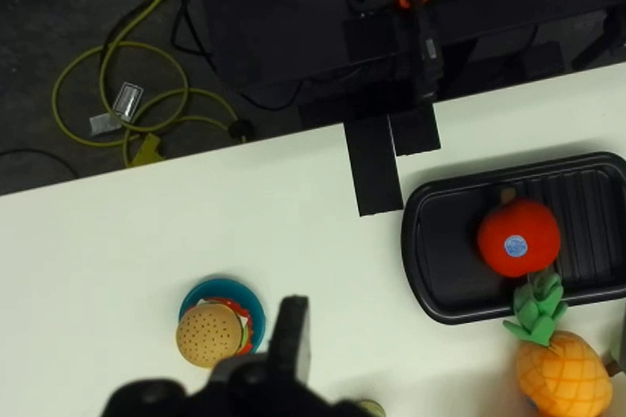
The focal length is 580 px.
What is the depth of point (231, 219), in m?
0.648
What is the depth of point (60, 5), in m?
1.496
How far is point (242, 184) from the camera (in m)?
0.644
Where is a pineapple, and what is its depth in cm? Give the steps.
Location: (565, 384)
Opposite edges: (518, 372), (583, 340)
Span in the image = sqrt((583 - 518)^2 + (372 - 340)^2) = 72 px
Actual span ≈ 7.1 cm
Distance = focal length * actual span / span in the image = 580 * 7.1 / 72 = 57.2 cm
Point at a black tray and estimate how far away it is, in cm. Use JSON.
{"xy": [586, 185], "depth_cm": 61.6}
